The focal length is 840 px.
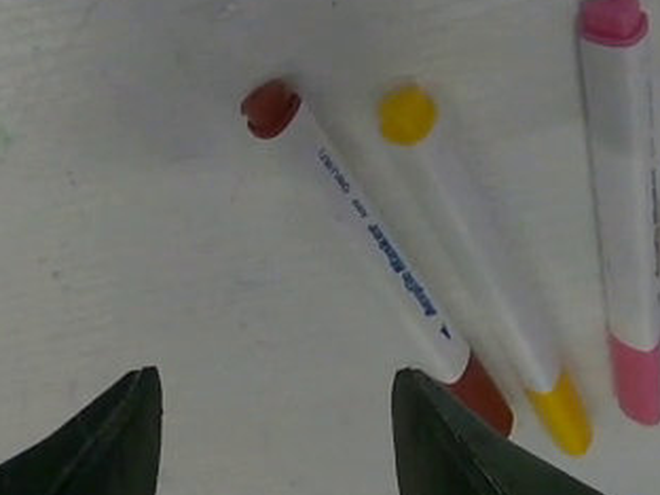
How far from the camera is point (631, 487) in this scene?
0.265m

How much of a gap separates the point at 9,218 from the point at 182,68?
0.058m

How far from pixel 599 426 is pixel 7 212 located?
0.569 ft

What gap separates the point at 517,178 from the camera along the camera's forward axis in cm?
19.3

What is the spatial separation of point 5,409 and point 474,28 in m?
0.163

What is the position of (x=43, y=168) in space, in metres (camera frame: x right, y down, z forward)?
(-0.065, -0.018, 0.184)

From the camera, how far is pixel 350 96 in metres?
0.178

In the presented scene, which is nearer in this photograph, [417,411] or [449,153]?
[417,411]

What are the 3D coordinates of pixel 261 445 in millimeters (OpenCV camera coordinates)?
(-20, 58, 244)

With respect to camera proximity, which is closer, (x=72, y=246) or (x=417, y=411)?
(x=417, y=411)

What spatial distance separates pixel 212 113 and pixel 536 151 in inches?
2.85

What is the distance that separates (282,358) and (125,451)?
115 millimetres

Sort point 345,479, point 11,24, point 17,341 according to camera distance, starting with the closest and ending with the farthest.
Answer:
1. point 11,24
2. point 17,341
3. point 345,479

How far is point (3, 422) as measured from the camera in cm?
23.3

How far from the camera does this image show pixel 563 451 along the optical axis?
9.63 inches

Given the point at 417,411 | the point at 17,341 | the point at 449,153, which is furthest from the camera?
the point at 17,341

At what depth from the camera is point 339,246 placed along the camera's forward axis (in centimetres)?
20.2

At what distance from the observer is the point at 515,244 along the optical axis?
0.670 feet

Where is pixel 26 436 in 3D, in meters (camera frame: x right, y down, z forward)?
(-0.088, 0.055, 0.238)

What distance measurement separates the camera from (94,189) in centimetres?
18.8

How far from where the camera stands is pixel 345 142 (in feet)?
0.606

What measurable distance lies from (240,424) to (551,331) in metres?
0.090

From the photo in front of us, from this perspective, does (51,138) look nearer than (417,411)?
No
